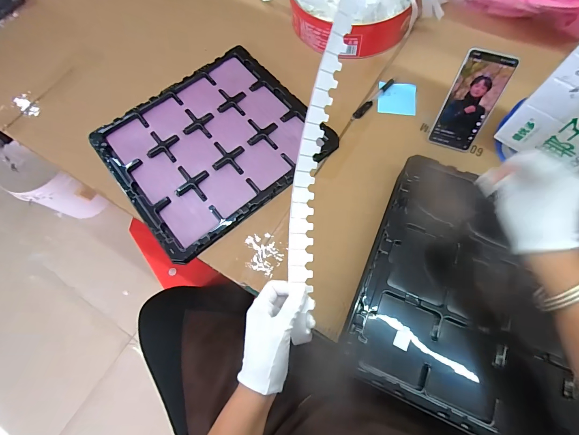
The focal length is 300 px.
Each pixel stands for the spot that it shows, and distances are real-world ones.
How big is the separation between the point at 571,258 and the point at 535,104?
0.263m

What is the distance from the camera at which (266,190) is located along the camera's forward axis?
54.7 centimetres

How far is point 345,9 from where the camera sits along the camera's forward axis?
32.3 cm

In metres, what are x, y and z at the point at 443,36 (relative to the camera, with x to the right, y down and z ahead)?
(0.333, -0.391, 0.628)

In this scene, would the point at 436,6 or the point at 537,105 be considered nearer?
the point at 537,105

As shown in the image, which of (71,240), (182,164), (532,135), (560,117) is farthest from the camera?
(71,240)

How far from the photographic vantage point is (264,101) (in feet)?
2.032

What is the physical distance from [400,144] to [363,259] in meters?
0.258

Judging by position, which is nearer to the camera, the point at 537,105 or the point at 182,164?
the point at 537,105

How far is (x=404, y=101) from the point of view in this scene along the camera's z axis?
0.604 meters

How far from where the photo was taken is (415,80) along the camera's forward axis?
2.000ft

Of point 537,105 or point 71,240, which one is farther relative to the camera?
point 71,240

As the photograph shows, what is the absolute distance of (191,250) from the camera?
51.7 cm

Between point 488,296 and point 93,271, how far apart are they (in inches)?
59.91

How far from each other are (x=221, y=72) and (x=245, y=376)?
58.8cm

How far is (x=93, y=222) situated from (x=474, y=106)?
4.901ft

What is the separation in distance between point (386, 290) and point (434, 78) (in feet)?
1.523

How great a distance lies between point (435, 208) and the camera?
45.9 centimetres

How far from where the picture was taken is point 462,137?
1.775 ft

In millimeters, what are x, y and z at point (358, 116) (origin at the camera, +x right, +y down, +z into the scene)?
(140, -205, 598)

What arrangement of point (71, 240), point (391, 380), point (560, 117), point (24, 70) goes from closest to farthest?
1. point (391, 380)
2. point (560, 117)
3. point (24, 70)
4. point (71, 240)

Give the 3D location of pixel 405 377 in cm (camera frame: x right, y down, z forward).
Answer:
(14.7, 20.2, 38.0)

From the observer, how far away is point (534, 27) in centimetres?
63.9
